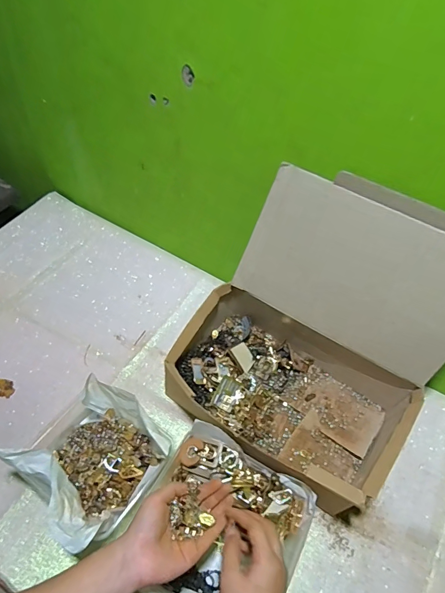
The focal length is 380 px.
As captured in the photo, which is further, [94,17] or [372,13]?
[94,17]

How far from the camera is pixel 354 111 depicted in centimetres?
47.5

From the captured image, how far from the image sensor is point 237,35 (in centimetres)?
48.8

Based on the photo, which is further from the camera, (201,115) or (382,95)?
(201,115)

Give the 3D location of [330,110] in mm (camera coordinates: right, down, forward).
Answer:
(121, -208, 488)

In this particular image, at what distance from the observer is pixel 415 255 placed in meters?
0.513

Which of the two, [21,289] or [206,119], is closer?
[206,119]

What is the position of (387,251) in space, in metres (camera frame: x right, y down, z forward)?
(0.209, -0.053, 0.524)

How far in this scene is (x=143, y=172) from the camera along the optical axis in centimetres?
70.2

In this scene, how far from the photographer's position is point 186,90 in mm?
565

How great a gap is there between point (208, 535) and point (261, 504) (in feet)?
0.344

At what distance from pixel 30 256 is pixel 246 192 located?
45.3 cm

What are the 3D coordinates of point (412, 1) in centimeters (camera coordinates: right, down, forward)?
(16.6, -25.7, 39.8)

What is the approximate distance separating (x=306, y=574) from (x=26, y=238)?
2.535ft

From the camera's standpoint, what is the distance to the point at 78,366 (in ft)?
2.059

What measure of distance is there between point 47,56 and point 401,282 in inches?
25.62

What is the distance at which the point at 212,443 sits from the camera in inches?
19.48

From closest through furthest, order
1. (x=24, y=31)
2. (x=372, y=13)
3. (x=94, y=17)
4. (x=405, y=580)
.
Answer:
(x=372, y=13) → (x=405, y=580) → (x=94, y=17) → (x=24, y=31)

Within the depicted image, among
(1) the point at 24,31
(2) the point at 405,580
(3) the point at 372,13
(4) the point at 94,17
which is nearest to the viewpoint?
(3) the point at 372,13

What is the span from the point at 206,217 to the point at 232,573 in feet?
1.735

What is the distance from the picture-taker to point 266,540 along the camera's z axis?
0.345 metres

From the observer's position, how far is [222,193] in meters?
0.629

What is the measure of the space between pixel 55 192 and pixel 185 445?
646mm
